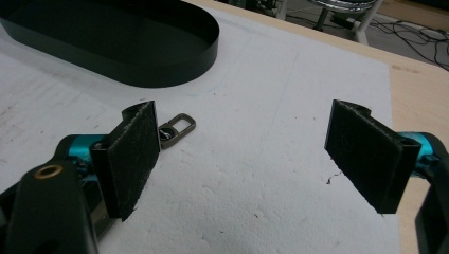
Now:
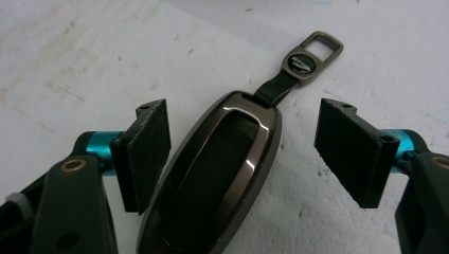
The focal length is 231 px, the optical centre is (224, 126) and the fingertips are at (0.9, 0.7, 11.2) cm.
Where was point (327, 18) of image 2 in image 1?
[193, 105]
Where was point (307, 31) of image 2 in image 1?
[177, 113]
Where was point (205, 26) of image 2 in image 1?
[110, 110]
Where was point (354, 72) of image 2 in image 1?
[203, 138]
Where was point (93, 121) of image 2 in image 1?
[10, 176]
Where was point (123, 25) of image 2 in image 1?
[50, 109]
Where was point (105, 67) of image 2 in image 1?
[29, 137]
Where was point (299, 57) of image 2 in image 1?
[164, 130]
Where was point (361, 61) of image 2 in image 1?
[208, 131]
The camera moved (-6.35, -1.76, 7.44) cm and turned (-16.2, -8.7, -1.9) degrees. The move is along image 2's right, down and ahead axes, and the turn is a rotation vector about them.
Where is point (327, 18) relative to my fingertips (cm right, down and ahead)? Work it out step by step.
Match in image 1: (193, 105)
Lens distortion: small
With the camera's turn undone = (193, 105) rotated by (16.2, 8.7, 1.9) degrees = (229, 35)
Parallax in x = 229 − 327 = -98 px
Pixels from centre = 229 − 224 = 5 px
Depth = (focal length × move right − pixels from centre × move ahead) / parallax = (231 × (-6.35) − 5 × 7.44) / (-98) = (-1466.85 − 37.2) / (-98) = -1504.05 / (-98) = 15.3 cm
Right of the camera ≈ 7.0 cm
Down from the camera ≈ -7.3 cm
Offset = (right, down, depth) − fingertips = (7.0, -7.3, 15.3) − (0.9, 0.7, 11.2) = (6.1, -8.0, 4.1) cm
If I closed now, would that point be between the fingertips? no
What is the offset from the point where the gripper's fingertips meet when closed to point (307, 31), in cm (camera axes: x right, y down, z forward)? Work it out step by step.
Match in image 1: (177, 113)
Lens distortion: small
With the camera's turn undone = (177, 113) rotated by (16.2, 8.7, 1.9) degrees = (213, 44)
Parallax in x = 213 − 307 = -94 px
Pixels from centre = 213 − 224 = -11 px
Depth = (focal length × move right − pixels from centre × move ahead) / parallax = (231 × (-6.35) − (-11) × 7.44) / (-94) = (-1466.85 − (-81.84)) / (-94) = -1385.01 / (-94) = 14.7 cm
Right of the camera = (x − centre x) × depth / focal length = (307 − 224) × 14.7 / 231 = 5.3 cm
Down from the camera = (y − centre y) × depth / focal length = (31 − 126) × 14.7 / 231 = -6.0 cm
Offset = (right, down, depth) − fingertips = (5.3, -6.0, 14.7) − (0.9, 0.7, 11.2) = (4.4, -6.7, 3.5) cm
If I closed now, would that point be between the fingertips? no
